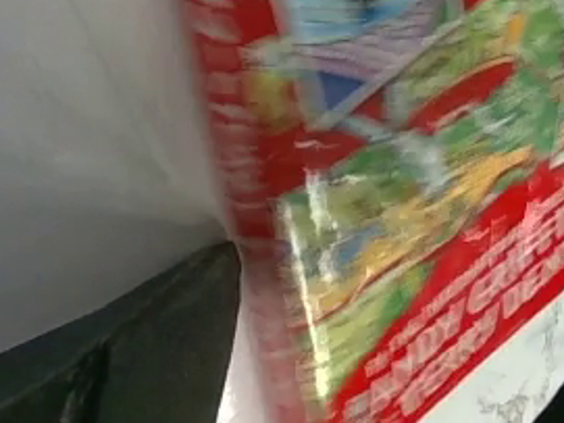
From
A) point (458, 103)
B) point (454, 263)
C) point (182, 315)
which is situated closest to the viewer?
point (182, 315)

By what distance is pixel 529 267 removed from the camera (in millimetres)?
209

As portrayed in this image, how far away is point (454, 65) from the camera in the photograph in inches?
6.07

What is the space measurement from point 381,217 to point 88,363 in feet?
0.249

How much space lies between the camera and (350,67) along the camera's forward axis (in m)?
0.136

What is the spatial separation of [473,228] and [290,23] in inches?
3.14

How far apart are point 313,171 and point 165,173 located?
0.024 m

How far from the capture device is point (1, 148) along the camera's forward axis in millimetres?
122

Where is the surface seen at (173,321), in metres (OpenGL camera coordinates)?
(-0.015, -0.015, -0.121)

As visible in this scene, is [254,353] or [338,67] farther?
[254,353]

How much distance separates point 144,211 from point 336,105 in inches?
1.43

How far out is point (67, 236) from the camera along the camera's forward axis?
0.443 ft

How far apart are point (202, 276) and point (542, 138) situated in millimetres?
94

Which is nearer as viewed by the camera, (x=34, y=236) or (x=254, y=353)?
(x=34, y=236)

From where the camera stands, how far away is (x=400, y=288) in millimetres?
173

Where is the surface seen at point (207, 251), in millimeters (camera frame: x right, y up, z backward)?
(-12, -6, -142)

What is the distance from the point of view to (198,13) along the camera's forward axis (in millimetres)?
127

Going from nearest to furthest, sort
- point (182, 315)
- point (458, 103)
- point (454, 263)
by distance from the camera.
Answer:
point (182, 315)
point (458, 103)
point (454, 263)

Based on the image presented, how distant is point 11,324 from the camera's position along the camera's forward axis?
0.443ft

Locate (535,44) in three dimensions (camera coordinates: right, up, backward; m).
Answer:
(0.054, 0.036, -0.168)

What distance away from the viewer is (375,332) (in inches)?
6.85

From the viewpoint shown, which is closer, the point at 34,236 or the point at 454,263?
the point at 34,236
